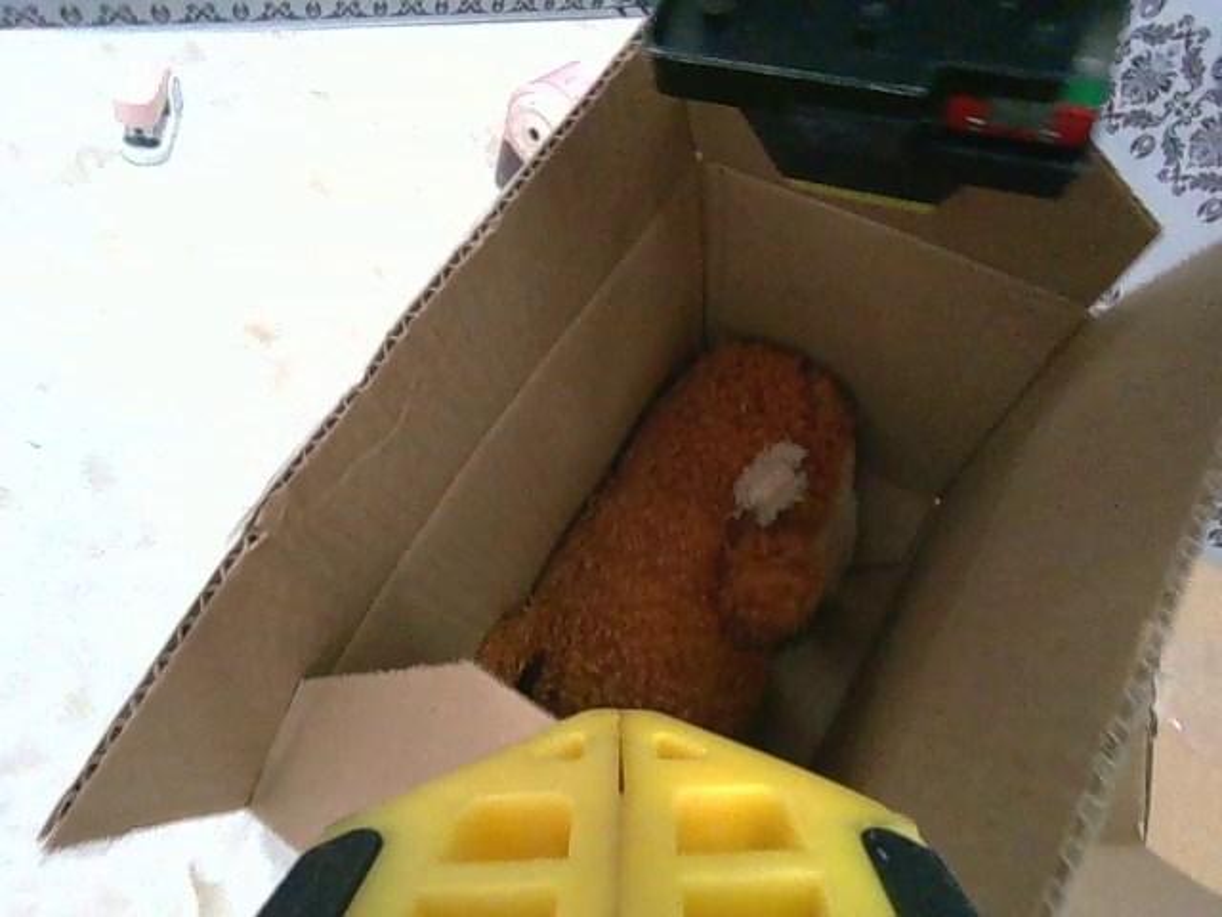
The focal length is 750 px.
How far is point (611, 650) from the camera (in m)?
0.258
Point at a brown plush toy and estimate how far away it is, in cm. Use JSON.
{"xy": [715, 539], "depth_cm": 26.7}
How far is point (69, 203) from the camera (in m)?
0.429
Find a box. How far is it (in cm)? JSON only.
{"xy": [1041, 434], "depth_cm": 20.4}
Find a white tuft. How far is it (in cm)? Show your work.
Pixel: (770, 486)
Endpoints: (752, 461), (794, 503)
Apparent span = √((794 − 752)² + (503 − 461)²) = 59 px
Actual span ≈ 2.1 cm
Distance = focal length × actual span ÷ apparent span = 750 × 2.1 ÷ 59 = 26.7 cm
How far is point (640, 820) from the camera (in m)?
0.065
